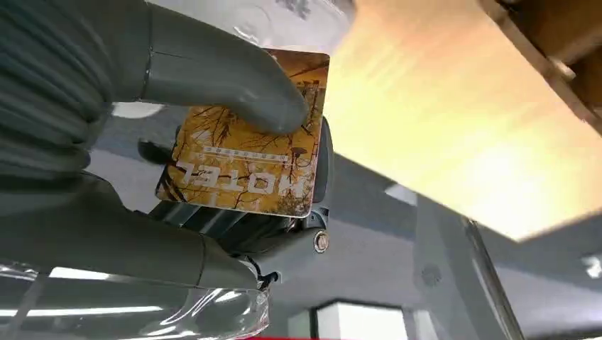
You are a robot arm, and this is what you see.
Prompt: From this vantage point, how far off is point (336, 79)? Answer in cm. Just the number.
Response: 23.5

